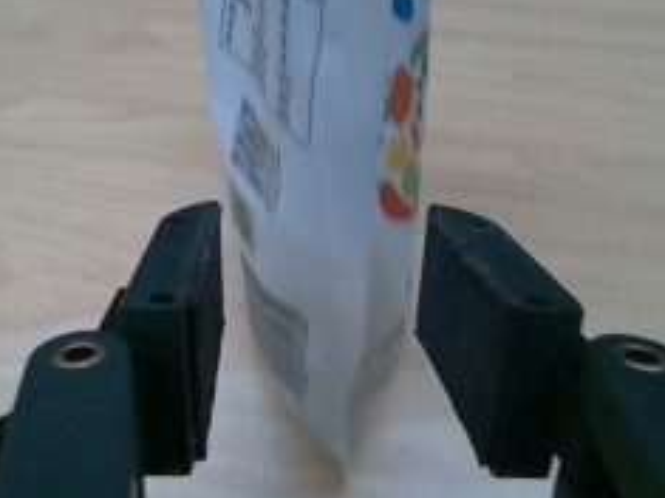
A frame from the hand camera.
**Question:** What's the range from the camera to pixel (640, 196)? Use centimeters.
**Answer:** 22

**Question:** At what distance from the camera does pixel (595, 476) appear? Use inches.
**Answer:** 3

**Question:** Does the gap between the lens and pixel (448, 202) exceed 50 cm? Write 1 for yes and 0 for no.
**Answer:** 0

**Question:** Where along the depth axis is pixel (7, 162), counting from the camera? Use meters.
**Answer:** 0.24

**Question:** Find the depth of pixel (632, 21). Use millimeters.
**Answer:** 311

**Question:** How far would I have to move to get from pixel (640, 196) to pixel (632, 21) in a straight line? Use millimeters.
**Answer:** 135

